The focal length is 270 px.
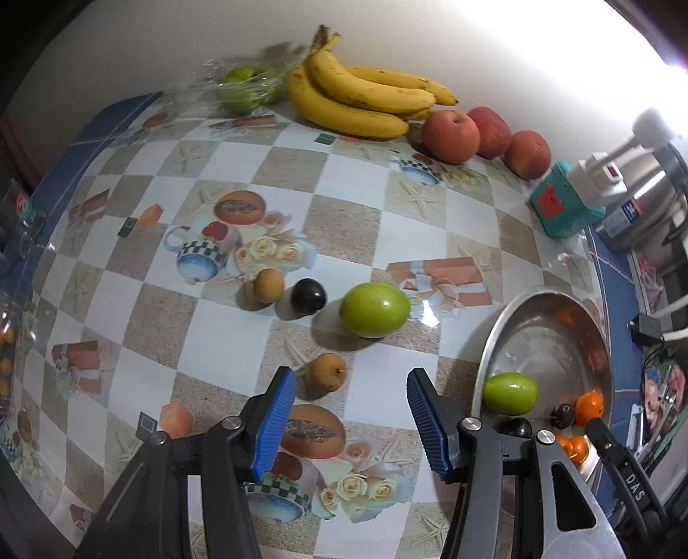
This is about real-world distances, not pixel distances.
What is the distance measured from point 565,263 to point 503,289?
14.8 cm

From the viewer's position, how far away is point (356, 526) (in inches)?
5.85

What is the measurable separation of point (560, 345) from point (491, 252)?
0.135m

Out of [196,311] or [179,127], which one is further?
[179,127]

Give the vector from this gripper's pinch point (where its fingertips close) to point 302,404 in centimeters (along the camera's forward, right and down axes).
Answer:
(4.7, -3.3, 3.8)

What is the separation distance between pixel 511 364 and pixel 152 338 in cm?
31.9

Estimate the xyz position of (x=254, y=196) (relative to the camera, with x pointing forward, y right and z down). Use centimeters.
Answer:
(22.8, -9.0, -10.2)

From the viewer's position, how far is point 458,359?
204mm

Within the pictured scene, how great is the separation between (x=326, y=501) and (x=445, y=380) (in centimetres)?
13.4

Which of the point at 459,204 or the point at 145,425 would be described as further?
the point at 459,204

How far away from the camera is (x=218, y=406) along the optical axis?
0.167 metres

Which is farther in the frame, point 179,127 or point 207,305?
point 179,127

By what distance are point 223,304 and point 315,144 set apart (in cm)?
20.2

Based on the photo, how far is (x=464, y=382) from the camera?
198mm

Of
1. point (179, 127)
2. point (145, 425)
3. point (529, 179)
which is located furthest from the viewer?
point (529, 179)

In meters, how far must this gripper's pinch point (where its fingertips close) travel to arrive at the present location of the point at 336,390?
0.049

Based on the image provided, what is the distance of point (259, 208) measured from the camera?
8.83 inches

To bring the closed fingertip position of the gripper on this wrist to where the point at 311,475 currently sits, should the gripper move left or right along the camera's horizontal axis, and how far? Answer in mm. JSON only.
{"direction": "left", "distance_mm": 26}

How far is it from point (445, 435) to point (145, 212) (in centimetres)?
31.3

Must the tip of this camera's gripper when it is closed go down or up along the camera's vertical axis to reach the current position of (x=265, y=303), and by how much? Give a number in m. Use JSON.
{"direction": "up", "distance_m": 0.034}

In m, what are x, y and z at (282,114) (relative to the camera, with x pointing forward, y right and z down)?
(0.281, -0.089, -0.254)

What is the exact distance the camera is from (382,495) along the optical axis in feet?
0.527

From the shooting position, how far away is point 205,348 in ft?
0.590

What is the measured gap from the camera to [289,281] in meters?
0.206

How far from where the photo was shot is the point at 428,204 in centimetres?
25.0

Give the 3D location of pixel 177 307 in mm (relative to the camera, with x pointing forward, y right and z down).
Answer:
(186, -141, 3)

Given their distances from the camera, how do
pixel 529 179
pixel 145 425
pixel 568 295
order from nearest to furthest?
1. pixel 145 425
2. pixel 568 295
3. pixel 529 179
